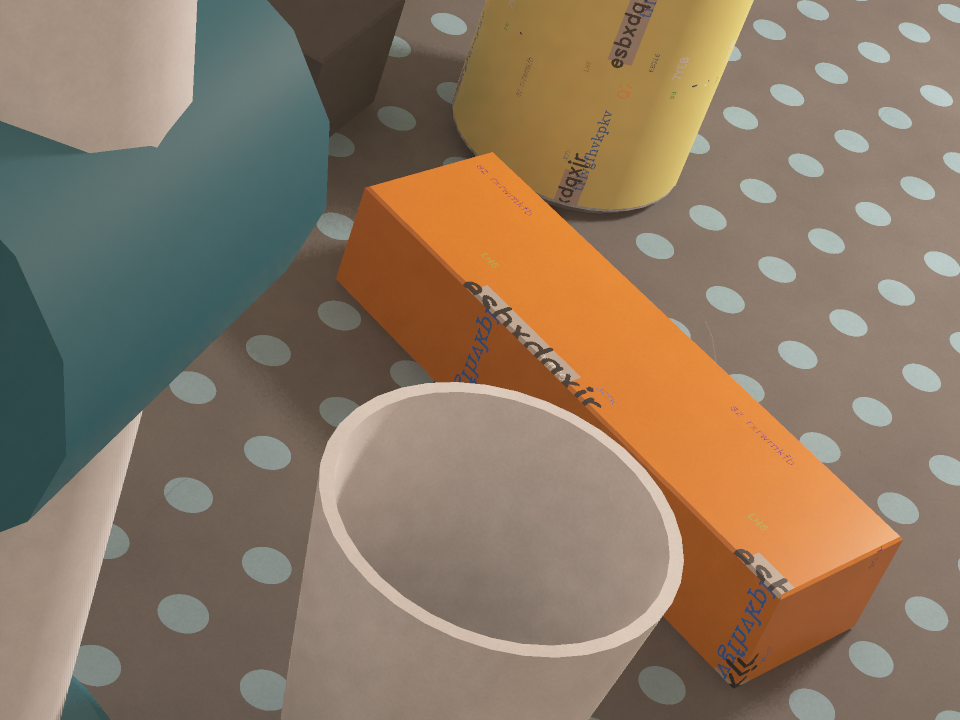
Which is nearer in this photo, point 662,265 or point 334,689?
point 334,689

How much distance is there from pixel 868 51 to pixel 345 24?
0.234m

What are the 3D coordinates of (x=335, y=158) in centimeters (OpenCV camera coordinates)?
(-4.3, -5.9, 71.6)

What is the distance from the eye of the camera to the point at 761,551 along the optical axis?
586 mm

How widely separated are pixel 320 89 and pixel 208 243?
0.332 meters

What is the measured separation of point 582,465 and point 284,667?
0.095 meters

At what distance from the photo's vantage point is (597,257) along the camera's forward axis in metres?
0.657

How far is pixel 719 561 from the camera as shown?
58.8 centimetres

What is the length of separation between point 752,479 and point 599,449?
104 millimetres

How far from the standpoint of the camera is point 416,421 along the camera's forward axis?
509mm

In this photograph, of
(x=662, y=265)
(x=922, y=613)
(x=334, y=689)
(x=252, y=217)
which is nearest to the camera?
(x=252, y=217)

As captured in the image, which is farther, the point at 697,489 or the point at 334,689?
the point at 697,489

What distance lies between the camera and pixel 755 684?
60.1 centimetres

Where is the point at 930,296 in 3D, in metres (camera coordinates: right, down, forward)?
(0.139, -0.020, 0.750)

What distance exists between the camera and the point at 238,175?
371 mm

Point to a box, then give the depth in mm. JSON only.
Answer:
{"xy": [635, 380], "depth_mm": 622}

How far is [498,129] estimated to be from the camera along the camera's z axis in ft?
2.360

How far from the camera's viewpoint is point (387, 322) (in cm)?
66.0
